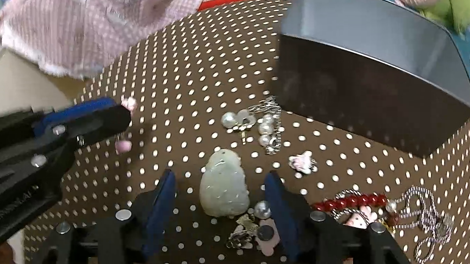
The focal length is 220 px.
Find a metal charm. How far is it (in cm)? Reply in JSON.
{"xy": [244, 231], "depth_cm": 11.6}
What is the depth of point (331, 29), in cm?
10.1
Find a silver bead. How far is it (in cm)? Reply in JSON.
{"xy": [262, 210], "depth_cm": 11.7}
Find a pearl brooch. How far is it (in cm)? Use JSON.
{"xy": [266, 129], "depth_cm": 14.5}
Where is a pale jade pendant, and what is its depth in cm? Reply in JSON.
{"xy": [224, 188], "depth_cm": 11.7}
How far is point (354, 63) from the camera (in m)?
0.09
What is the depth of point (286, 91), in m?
0.14
